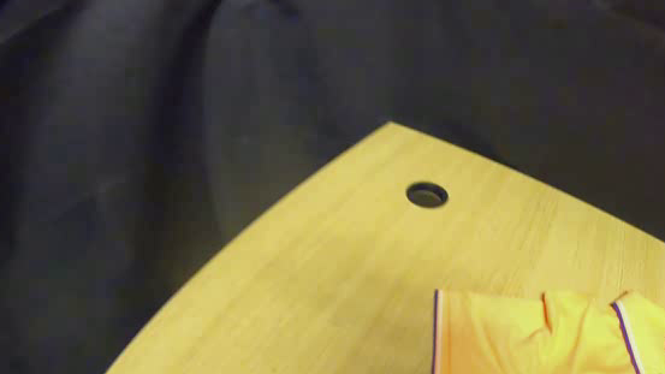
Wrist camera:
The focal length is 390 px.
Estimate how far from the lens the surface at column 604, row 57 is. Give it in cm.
35.9 centimeters
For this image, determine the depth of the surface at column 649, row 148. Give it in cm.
36.7 centimeters
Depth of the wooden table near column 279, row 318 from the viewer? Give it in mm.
342 millimeters
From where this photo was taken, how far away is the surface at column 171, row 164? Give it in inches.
24.4 inches
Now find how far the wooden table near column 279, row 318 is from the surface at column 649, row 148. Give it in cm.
49.1 centimeters
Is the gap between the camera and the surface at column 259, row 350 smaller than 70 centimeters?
yes
